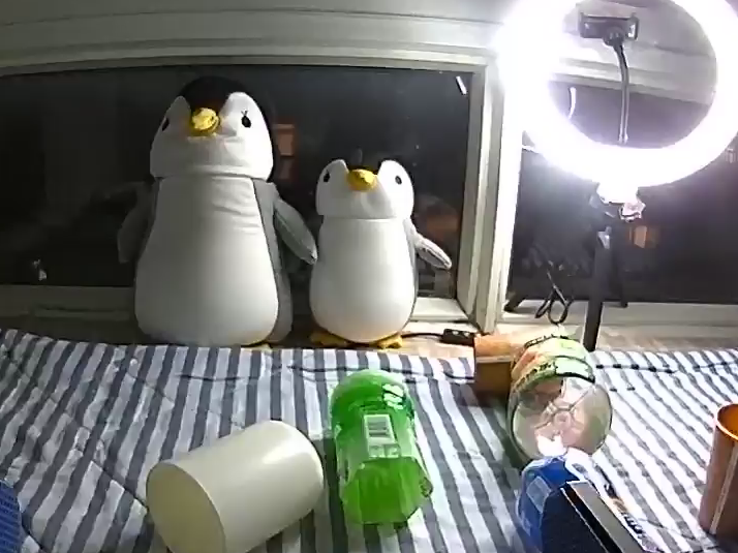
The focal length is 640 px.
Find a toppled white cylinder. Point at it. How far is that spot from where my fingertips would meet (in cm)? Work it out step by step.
Where the fingertips would meet: pixel (279, 456), depth ≈ 13.1 cm
Toppled white cylinder: pixel (235, 494), depth ≈ 36.8 cm
Ahead = object depth - fingertip depth = 36.8 - 13.1 = 23.7 cm
Right of the fingertips ≈ -2.7 cm
Down from the fingertips ≈ 8.8 cm
Straight-line distance = sqrt(ahead^2 + right^2 + down^2) = sqrt(23.7^2 + (-2.7)^2 + 8.8^2) = 25.4 cm
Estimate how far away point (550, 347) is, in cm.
52.1
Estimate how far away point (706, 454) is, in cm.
47.9
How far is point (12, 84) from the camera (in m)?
0.780
